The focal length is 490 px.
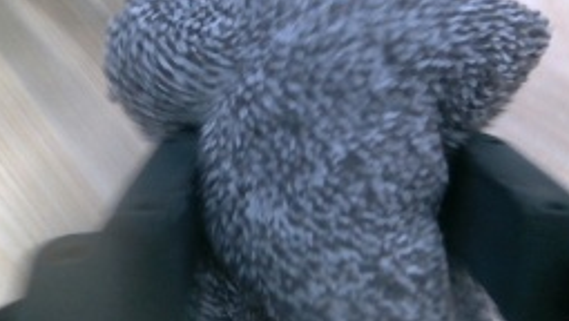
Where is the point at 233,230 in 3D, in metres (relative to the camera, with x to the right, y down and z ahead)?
(-0.008, 0.011, 0.079)

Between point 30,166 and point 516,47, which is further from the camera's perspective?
point 30,166

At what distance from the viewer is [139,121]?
0.314ft

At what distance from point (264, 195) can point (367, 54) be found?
29 millimetres

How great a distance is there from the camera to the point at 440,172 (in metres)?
0.081

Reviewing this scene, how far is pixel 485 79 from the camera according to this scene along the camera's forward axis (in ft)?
0.269

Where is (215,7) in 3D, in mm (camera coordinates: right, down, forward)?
(-12, -28, 86)

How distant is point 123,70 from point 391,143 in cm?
4.9

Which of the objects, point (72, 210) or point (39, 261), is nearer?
point (39, 261)

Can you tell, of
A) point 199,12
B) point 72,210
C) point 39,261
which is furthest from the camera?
point 72,210

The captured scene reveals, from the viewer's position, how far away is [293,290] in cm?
7.4

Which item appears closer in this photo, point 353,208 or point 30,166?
point 353,208

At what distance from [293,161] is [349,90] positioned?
0.049ft

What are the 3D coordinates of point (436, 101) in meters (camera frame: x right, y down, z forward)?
(0.026, -0.010, 0.082)

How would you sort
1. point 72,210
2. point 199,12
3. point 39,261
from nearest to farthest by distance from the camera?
1. point 39,261
2. point 199,12
3. point 72,210

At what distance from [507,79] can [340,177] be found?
3.6cm

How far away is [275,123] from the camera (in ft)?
0.260

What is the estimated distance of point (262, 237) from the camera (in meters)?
0.076

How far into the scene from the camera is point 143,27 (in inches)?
3.33

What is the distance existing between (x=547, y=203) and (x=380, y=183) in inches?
0.93

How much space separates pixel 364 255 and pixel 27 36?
15.3 centimetres

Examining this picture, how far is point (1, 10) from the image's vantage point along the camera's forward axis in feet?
0.582

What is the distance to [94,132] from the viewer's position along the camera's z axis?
0.493 ft
